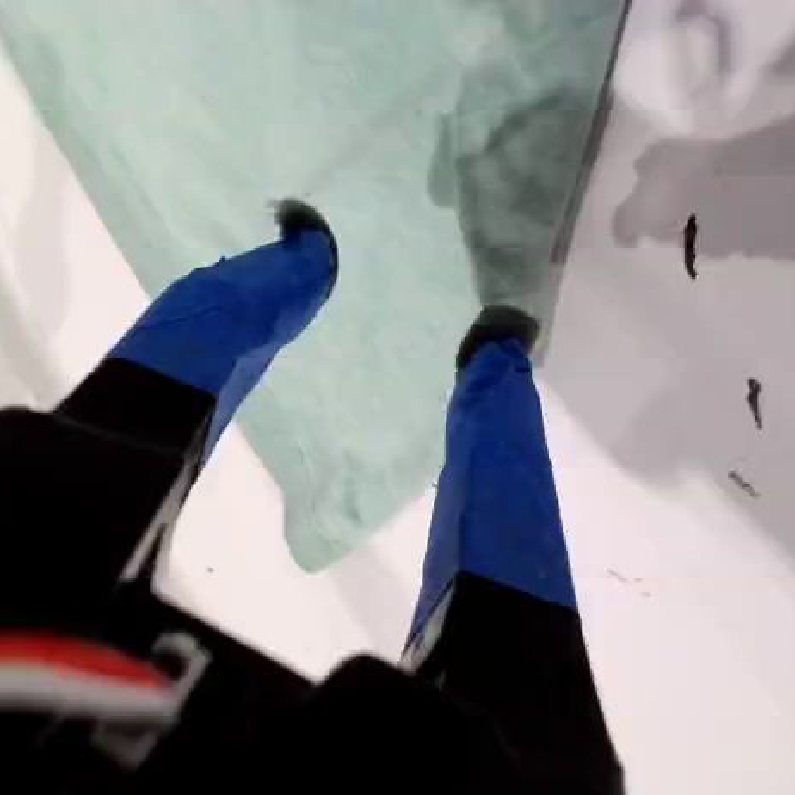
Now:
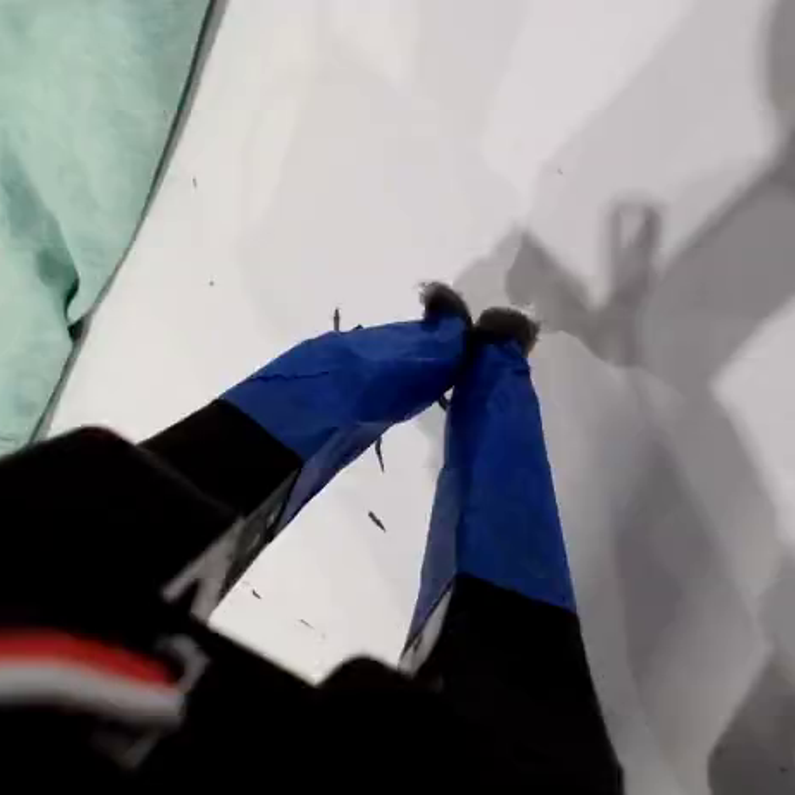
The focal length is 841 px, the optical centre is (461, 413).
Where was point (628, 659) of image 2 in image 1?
out of view
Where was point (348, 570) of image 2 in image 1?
[726, 589]
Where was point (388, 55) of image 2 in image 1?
out of view
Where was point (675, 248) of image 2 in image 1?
out of view
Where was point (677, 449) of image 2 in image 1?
out of view
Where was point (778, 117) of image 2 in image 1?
out of view
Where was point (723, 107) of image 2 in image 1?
out of view
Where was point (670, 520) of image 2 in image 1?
out of view
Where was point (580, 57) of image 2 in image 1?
out of view
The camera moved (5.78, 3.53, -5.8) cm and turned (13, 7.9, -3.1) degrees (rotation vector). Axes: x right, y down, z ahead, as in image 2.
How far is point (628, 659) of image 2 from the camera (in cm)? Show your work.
Same point in image 1: out of view, so can't triangulate
Estimated depth ≈ 17.8 cm
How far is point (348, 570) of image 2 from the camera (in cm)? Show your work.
Same point in image 1: (726, 589)
Lens distortion: small
Without the rotation = (726, 589) rotated by (-13, -7.9, 3.1) degrees = (603, 804)
Parallax in x = 603 - 348 = 255 px
Pixels from centre = 603 - 461 = 142 px
Depth = (focal length * move right - pixels from centre * move ahead) / parallax = (841 * 5.78 - 142 * (-5.8)) / 255 = (4860.98 - (-823.6)) / 255 = 5684.58 / 255 = 22.3 cm
